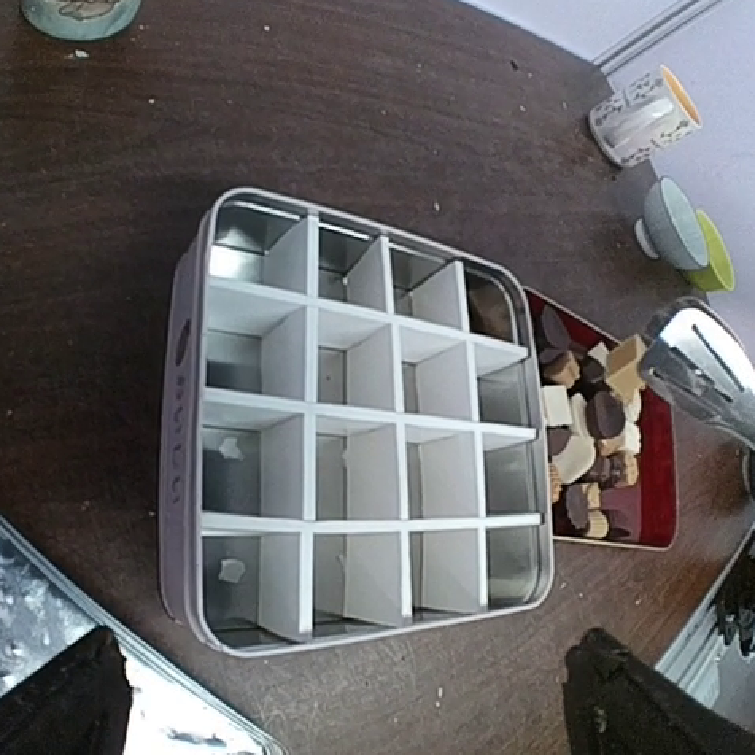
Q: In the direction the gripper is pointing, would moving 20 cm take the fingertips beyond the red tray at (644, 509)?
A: no
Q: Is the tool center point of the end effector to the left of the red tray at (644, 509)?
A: yes
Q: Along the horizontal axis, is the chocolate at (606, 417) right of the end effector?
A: yes
